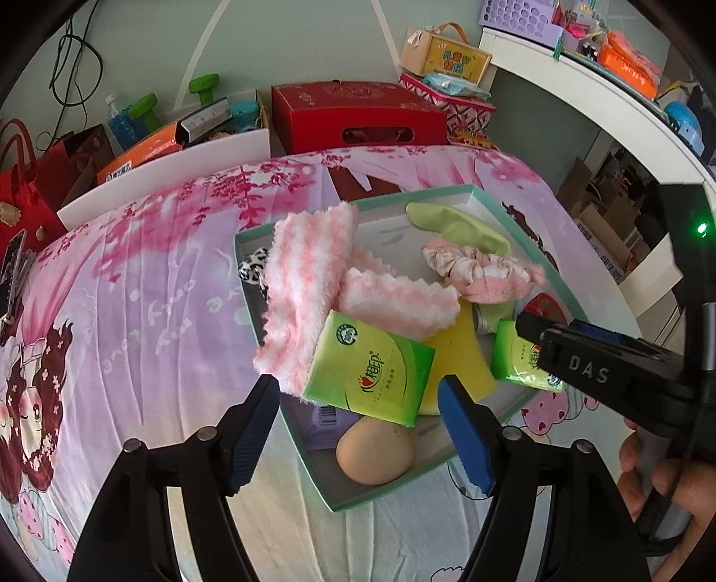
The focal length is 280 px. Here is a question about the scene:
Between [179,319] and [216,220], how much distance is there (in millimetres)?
128

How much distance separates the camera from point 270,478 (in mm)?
154

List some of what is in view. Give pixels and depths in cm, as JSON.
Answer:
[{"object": "yellow sponge", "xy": [461, 358], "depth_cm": 18.1}, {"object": "fluffy pink-and-white cloth", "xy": [309, 287], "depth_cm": 16.2}, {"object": "pink floral bedsheet", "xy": [134, 291], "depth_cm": 21.4}]

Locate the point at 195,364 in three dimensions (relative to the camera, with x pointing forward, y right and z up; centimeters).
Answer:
(18.9, -12.9, -4.5)

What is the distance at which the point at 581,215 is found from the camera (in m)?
0.55

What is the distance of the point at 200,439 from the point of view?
68 mm

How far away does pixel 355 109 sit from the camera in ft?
1.31

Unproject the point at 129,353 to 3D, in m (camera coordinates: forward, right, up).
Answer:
(0.182, -0.204, -0.041)

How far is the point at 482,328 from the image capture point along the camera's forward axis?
20.7 centimetres

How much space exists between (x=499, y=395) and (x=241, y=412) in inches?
7.86

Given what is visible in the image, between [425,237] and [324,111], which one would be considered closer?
[425,237]

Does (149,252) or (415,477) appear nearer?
(415,477)

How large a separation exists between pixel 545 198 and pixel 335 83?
0.53m

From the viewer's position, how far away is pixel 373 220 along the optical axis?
11.20 inches

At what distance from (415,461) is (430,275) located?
167 millimetres

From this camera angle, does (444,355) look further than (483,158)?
No

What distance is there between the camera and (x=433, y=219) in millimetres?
269

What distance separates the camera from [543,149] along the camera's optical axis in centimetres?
95.9
